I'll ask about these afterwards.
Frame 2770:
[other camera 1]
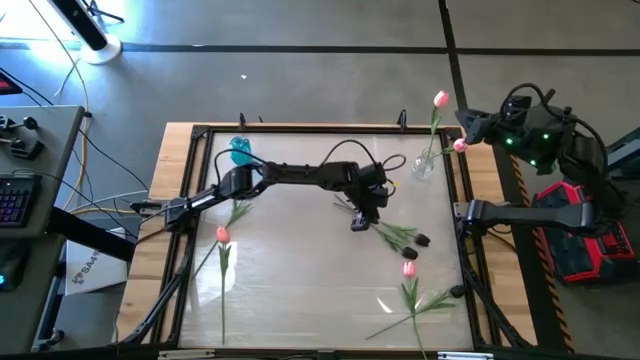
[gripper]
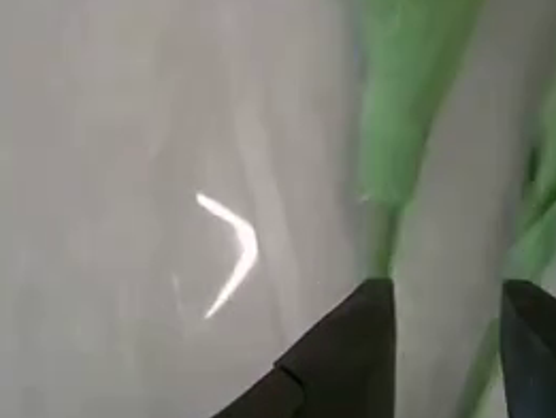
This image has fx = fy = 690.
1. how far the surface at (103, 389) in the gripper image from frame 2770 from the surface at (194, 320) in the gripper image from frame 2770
0.7 inches
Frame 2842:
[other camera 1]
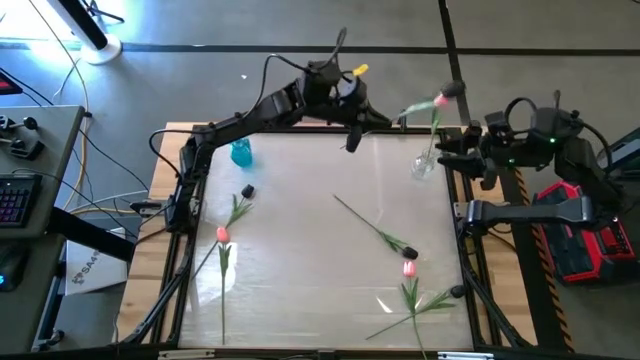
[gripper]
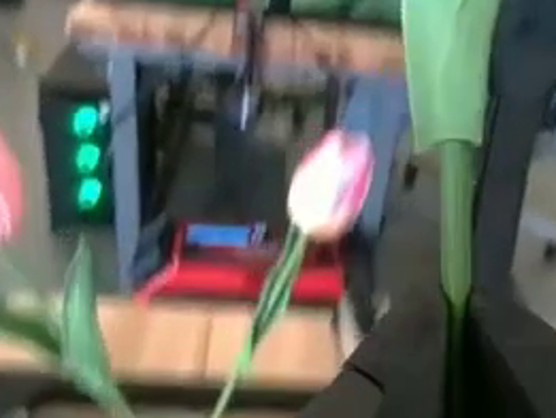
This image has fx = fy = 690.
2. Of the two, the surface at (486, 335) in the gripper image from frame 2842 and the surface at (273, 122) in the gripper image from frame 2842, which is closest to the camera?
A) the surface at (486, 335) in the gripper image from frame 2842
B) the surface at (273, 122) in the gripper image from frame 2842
A)
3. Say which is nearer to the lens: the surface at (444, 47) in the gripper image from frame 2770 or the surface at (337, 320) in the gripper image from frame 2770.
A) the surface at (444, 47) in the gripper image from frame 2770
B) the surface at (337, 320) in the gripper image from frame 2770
B)
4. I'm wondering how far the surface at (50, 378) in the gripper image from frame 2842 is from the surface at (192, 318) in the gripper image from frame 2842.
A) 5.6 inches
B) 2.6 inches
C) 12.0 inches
A)
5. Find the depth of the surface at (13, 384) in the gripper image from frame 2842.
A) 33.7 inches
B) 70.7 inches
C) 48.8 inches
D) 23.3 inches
D)
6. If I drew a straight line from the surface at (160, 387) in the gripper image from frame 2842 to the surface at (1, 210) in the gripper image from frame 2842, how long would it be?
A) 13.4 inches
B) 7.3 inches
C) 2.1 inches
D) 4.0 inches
A)
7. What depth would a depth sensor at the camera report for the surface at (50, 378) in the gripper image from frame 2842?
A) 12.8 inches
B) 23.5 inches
B)
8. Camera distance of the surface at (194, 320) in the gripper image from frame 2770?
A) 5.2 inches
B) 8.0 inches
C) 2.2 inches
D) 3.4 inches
A)
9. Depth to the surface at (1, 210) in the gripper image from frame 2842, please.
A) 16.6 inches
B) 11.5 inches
B)
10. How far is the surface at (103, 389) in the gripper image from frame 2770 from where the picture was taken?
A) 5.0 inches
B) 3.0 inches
A)
